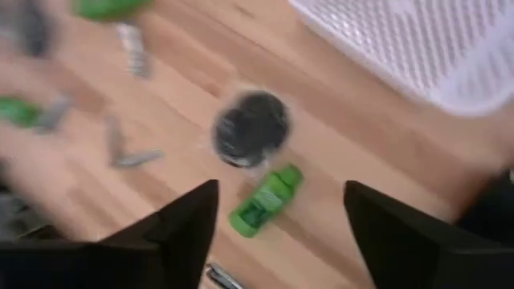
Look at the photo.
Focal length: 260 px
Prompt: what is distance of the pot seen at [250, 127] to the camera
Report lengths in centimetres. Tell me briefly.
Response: The range from the camera to the pot seen at [250, 127] is 30.4 centimetres.

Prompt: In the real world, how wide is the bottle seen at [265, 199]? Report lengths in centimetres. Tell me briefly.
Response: The width of the bottle seen at [265, 199] is 3.6 centimetres.

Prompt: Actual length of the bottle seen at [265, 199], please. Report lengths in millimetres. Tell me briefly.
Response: A ruler laid along the bottle seen at [265, 199] would read about 101 millimetres.

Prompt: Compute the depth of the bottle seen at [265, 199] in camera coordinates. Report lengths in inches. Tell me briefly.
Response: The estimated depth of the bottle seen at [265, 199] from the camera is 11.3 inches.

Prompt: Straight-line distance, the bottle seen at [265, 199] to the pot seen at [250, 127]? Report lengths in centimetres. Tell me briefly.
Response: Between the bottle seen at [265, 199] and the pot seen at [250, 127], the distance is 8.4 centimetres.

